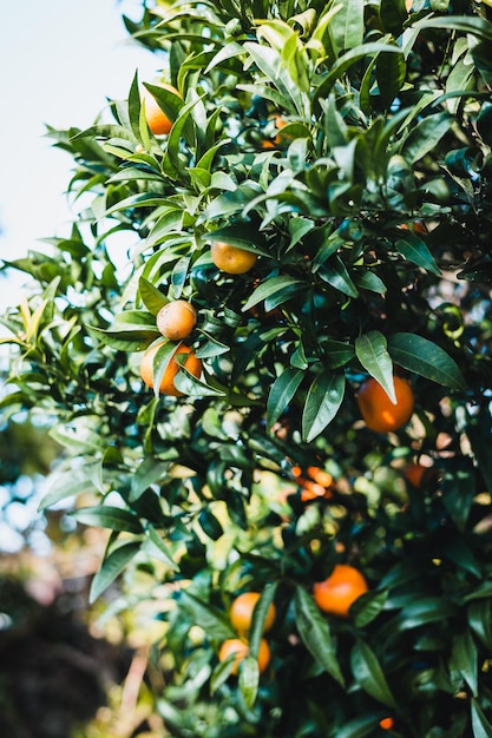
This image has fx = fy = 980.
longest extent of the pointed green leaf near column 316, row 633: 4.4 inches
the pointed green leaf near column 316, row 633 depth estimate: 39.1 inches
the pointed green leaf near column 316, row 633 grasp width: 1.2 inches
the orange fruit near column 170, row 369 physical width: 2.2 inches
